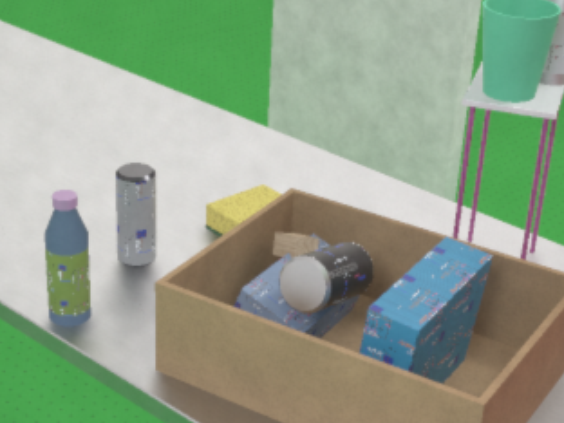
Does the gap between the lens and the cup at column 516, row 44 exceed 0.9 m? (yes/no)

Yes

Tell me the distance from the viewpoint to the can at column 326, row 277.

Around 1.35 m

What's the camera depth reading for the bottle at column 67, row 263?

Around 1.47 m

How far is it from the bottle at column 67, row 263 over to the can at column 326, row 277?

Around 0.33 m

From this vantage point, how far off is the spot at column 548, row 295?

Around 1.46 m

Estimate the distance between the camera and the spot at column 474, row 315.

Around 1.44 m

